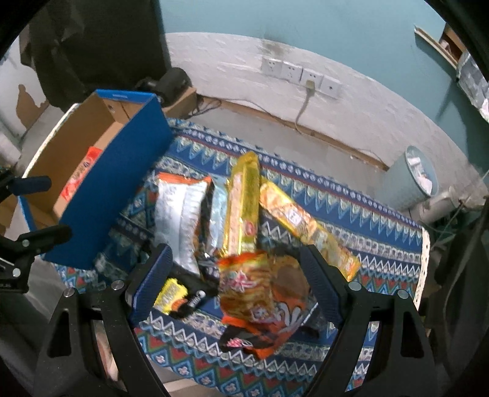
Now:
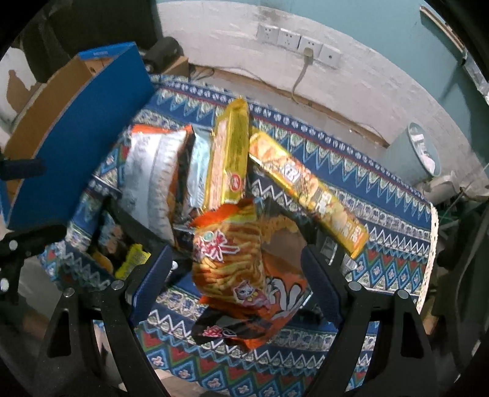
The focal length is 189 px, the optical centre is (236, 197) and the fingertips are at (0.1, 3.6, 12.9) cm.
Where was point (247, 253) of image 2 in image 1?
[261, 286]
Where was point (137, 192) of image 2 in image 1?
[169, 236]
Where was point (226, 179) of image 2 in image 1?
[242, 226]
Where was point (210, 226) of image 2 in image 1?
[232, 267]
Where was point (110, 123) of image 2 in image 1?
[135, 168]
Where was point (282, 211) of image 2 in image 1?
[286, 251]
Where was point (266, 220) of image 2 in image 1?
[274, 260]
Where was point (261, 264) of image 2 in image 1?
[270, 293]
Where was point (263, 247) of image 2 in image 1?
[272, 280]
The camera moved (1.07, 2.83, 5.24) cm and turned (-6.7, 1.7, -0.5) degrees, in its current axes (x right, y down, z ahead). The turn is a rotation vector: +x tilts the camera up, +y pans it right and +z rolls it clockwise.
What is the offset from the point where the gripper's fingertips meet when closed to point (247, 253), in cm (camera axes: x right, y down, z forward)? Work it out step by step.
Match in image 1: (261, 286)
Lens distortion: small
Without the rotation = (261, 286) rotated by (6.7, -1.7, 0.5) degrees = (254, 260)
Parallax in x = 254 - 247 = 7 px, too small to triangulate
Depth by eye: about 12.8 cm
Right of the camera = (x - centre x) * depth / focal length = (247 - 236) * 12.8 / 189 = 0.7 cm
Down from the camera = (y - centre y) * depth / focal length = (253 - 197) * 12.8 / 189 = 3.8 cm
From the fingertips = (right, down, depth) - fingertips = (0.7, 3.8, 12.8) - (0.1, 3.6, 12.9) = (0.6, 0.2, -0.1) cm
Between the fingers? yes
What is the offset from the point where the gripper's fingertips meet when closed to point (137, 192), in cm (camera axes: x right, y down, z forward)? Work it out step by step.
Match in image 1: (169, 236)
Lens distortion: too large to triangulate
Depth by eye: about 18.6 cm
Right of the camera: about -10.8 cm
Down from the camera: about -0.5 cm
From the fingertips = (right, down, depth) - fingertips = (-10.8, -0.5, 18.6) - (0.1, 3.6, 12.9) = (-10.9, -4.1, 5.7) cm
Between the fingers? no
